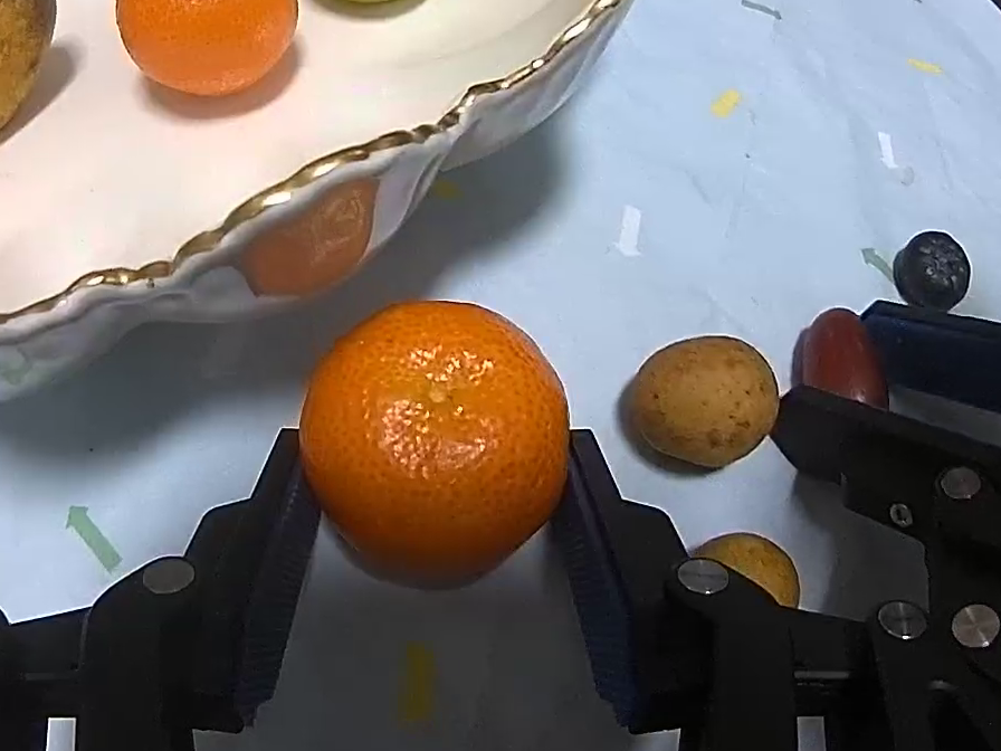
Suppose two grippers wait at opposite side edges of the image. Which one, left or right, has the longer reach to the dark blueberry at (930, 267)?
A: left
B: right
A
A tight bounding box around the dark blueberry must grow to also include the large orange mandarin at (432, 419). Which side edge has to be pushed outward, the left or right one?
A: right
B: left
B
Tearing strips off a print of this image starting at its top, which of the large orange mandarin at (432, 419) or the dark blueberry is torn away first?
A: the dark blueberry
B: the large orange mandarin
A
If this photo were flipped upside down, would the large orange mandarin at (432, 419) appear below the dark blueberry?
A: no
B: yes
A
